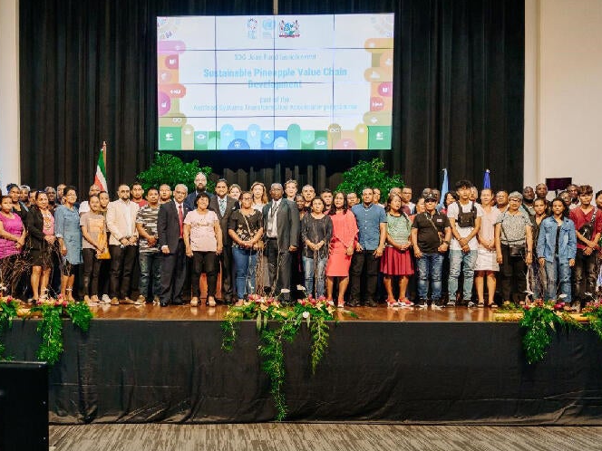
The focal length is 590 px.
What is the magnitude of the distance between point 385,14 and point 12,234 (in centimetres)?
647

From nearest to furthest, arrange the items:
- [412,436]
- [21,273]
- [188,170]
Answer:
[412,436] → [21,273] → [188,170]

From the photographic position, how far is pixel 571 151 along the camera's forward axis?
9892mm

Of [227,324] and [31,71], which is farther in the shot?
[31,71]

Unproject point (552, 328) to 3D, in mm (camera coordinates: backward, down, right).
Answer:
(-4493, 772, 1880)

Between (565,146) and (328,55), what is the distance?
4.18m

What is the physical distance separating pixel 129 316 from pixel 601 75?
337 inches

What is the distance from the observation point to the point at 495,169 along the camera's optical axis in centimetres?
1028

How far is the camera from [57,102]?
993 centimetres

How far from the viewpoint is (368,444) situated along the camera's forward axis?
3983mm

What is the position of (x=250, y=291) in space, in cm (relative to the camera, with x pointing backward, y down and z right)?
(-646, 73, -56)

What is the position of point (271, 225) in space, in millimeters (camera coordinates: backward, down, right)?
(-6539, -5, -333)

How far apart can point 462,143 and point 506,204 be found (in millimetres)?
3257

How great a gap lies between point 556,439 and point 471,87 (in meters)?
7.31

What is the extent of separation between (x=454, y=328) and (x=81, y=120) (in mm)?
7781

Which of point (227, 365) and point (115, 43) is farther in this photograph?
point (115, 43)

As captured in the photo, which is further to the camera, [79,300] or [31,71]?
[31,71]

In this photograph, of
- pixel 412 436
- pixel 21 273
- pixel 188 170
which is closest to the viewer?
pixel 412 436

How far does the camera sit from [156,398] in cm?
431

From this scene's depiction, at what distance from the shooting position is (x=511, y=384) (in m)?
4.51

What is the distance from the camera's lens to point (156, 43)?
9.89m

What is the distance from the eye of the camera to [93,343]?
14.1 feet

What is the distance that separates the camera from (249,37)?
939 cm
